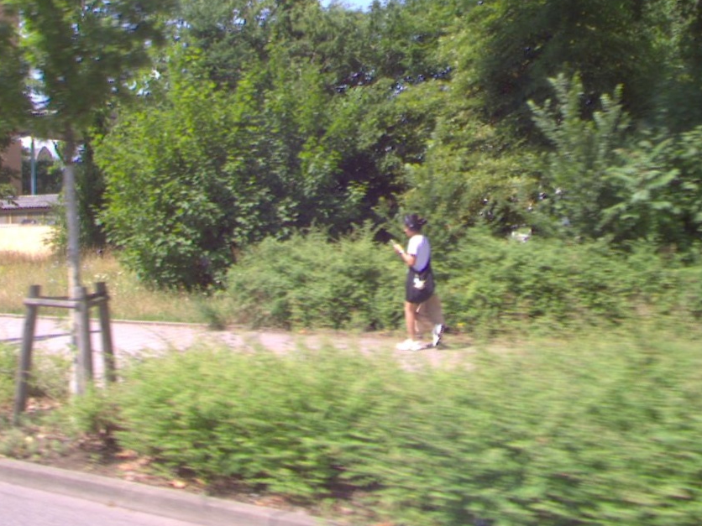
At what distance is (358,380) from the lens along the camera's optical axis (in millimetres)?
5008

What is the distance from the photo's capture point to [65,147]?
651 cm

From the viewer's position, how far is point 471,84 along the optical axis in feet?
69.3

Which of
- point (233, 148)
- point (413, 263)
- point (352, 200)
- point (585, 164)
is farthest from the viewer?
point (352, 200)

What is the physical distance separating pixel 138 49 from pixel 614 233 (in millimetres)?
6792

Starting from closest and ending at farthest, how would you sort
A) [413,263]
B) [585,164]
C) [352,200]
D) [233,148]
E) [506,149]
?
[413,263] → [585,164] → [233,148] → [352,200] → [506,149]

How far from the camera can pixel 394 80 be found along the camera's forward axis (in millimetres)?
21984

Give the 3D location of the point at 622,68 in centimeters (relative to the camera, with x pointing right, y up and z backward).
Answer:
(667, 461, -2035)

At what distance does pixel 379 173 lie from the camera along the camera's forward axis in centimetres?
2308

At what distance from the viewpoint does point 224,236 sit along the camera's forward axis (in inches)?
709

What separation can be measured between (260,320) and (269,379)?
725 cm

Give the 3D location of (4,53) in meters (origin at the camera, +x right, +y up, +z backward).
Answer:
(-2.74, 1.59, -6.43)

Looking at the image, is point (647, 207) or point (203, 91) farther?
point (203, 91)

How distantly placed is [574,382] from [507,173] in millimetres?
16016

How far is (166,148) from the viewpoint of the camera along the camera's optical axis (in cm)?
1711

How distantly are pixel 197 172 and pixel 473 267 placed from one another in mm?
7957

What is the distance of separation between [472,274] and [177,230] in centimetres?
787

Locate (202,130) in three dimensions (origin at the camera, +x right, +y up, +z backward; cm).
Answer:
(-311, 268, -1721)

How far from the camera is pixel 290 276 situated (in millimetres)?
12680

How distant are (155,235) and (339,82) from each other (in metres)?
10.8

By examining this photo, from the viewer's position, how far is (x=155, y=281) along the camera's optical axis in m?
16.2

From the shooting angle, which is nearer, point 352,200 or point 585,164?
point 585,164

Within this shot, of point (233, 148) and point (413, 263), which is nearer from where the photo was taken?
point (413, 263)
